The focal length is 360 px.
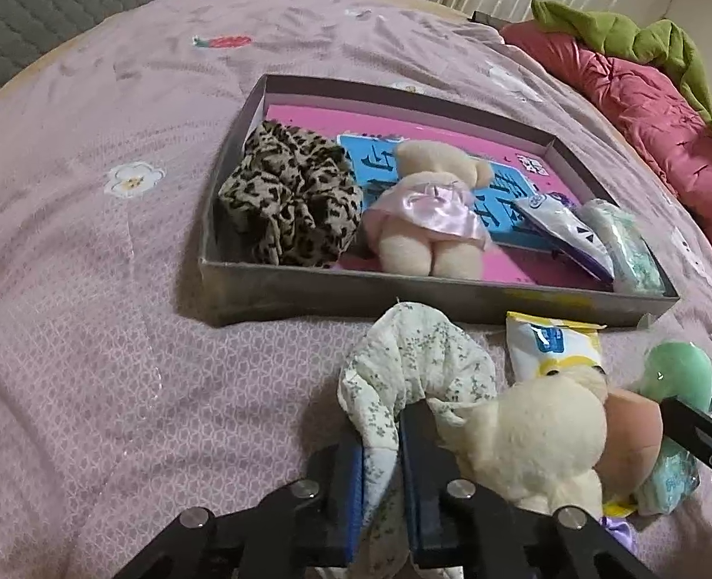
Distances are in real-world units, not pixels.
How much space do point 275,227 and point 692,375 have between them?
7.79 inches

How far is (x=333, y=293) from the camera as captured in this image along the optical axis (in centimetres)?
13.9

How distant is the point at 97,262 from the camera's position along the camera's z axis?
0.145m

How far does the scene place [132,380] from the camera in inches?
4.42

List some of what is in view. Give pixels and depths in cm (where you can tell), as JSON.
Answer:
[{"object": "leopard scrunchie", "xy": [292, 203], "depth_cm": 15.7}, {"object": "purple dress", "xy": [620, 532]}, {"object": "yellow-white packet", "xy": [554, 347], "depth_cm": 14.8}, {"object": "green blanket", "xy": [685, 58]}, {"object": "pink dress", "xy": [427, 215], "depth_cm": 15.6}, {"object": "mauve patterned cover", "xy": [95, 268], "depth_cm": 14.4}]

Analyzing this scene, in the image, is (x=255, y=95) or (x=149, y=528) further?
(x=255, y=95)

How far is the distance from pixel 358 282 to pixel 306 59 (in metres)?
0.338

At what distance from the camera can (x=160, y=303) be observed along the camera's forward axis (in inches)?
5.53

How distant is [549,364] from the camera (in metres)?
0.144

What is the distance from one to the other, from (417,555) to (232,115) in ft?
0.970

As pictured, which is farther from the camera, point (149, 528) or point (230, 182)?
point (230, 182)

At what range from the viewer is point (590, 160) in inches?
14.46

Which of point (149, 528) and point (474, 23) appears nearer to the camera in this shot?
point (149, 528)

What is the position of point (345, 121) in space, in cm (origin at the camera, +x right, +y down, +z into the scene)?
(-1.1, -14.2, 28.2)

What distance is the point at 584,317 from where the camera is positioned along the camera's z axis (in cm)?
17.6

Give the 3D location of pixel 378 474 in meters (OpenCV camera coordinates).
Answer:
(0.006, 0.050, 0.089)

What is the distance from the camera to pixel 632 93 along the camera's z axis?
62.9cm

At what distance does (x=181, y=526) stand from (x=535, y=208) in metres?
0.229
